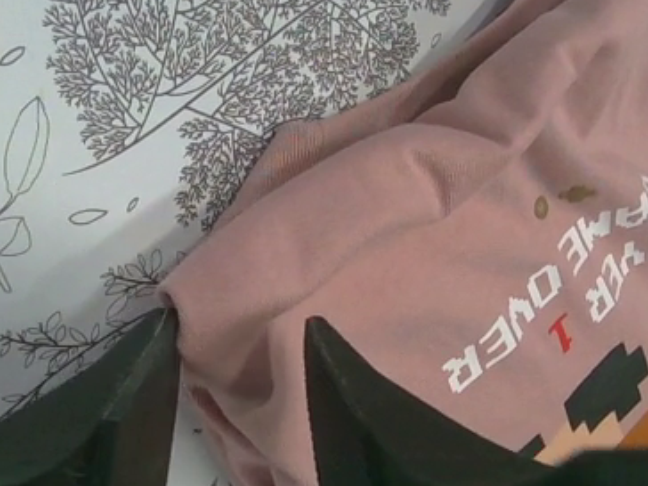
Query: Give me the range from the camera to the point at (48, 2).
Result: about 134 mm
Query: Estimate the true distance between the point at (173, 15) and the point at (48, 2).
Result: about 29 mm
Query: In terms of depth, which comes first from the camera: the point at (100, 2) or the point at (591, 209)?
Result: the point at (100, 2)
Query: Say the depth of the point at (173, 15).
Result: about 154 mm
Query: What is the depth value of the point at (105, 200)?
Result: about 152 mm
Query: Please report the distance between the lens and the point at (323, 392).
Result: about 99 mm
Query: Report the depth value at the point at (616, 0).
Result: about 206 mm
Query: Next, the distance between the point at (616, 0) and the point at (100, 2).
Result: about 145 mm
